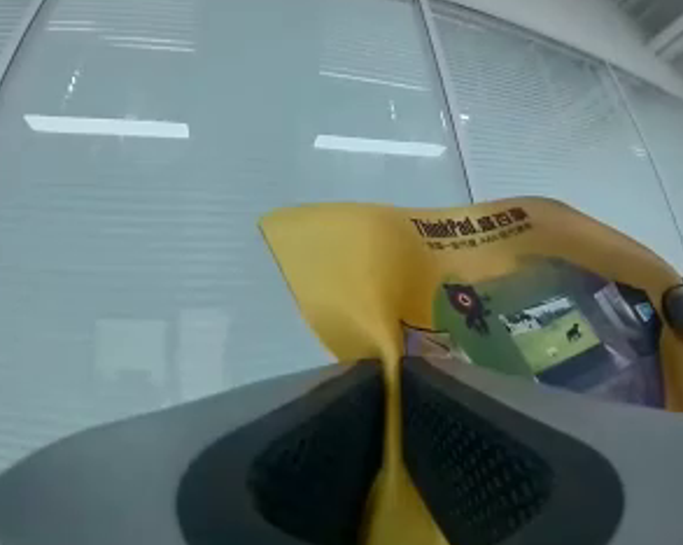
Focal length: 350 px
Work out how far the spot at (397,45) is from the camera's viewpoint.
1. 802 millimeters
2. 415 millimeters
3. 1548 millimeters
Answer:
1.
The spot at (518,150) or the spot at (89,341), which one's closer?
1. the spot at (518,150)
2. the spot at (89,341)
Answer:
2.
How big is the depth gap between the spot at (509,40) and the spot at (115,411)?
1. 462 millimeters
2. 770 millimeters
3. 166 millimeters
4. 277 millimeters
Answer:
1.
